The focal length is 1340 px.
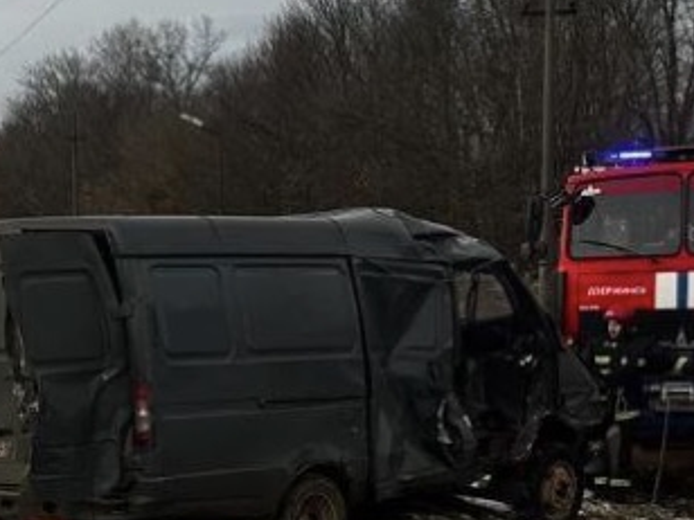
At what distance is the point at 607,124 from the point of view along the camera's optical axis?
4875 centimetres

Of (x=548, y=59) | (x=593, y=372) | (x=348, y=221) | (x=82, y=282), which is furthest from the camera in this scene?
(x=548, y=59)

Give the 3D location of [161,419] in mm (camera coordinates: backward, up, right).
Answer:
(-8076, -973, -1129)

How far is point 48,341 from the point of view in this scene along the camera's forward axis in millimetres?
8053

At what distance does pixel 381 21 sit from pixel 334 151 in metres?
11.4

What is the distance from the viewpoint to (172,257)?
843 centimetres

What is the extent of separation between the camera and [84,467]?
8.03 m

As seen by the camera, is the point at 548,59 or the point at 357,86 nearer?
the point at 548,59

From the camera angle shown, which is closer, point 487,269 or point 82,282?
point 82,282

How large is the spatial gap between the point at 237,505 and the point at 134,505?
707 millimetres

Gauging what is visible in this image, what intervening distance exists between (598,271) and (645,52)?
36.5 m

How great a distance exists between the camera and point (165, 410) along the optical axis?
26.6 ft

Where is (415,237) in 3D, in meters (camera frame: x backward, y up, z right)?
(-10.07, 0.16, 0.48)

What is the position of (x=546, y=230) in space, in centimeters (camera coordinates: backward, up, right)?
(-1432, 30, 200)

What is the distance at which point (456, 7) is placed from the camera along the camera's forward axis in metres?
56.3

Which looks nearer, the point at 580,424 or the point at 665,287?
the point at 580,424

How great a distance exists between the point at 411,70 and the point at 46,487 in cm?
4690

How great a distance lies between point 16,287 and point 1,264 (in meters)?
0.50

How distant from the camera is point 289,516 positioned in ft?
28.5

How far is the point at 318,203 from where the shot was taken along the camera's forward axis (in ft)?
171

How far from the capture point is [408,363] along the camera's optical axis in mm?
9613

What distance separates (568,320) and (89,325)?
23.6 feet

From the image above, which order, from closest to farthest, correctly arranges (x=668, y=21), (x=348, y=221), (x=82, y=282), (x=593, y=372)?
(x=82, y=282)
(x=348, y=221)
(x=593, y=372)
(x=668, y=21)
